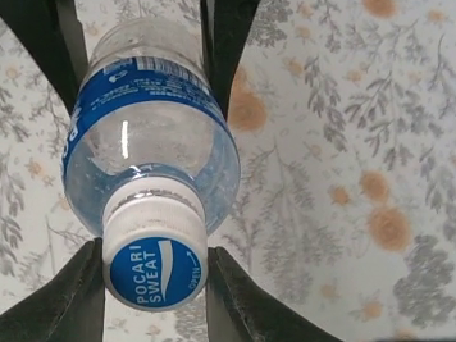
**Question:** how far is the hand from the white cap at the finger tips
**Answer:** Approximately 0.7 in

